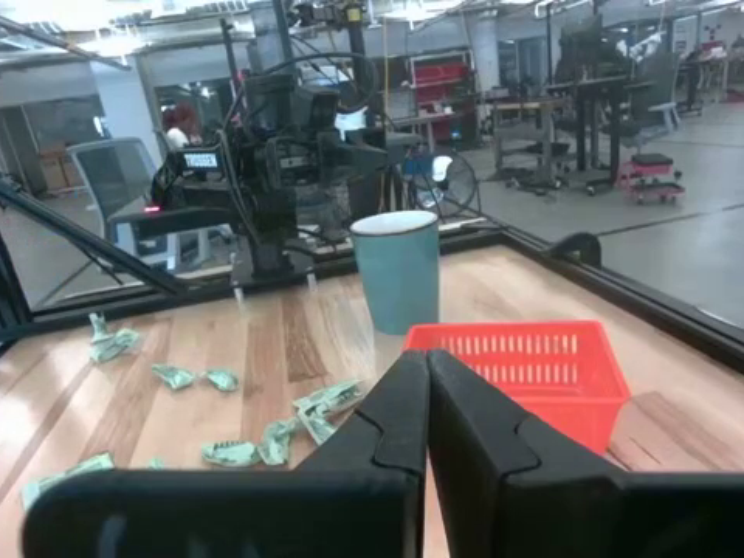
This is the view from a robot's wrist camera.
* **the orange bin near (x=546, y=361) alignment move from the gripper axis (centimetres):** 12.2 to the right and 14.1 down
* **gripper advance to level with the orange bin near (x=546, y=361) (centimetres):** 25.3
